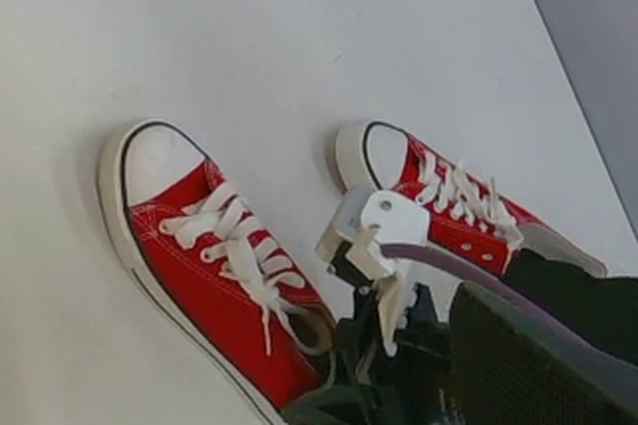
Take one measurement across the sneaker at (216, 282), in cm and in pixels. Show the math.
Physical span ≈ 8.5 cm
Endpoints: (175, 319), (270, 237)
Apparent span = √((270 − 175)² + (319 − 237)²) = 125 px
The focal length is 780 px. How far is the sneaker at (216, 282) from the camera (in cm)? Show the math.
Distance from the camera = focal length × physical span / apparent span = 780 × 8.5 / 125 = 53.0 cm
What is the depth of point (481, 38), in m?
0.814
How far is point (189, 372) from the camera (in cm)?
51.6
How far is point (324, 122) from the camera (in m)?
0.657
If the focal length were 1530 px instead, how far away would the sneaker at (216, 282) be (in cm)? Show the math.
Distance from the camera = focal length × physical span / apparent span = 1530 × 8.5 / 125 = 104.0 cm
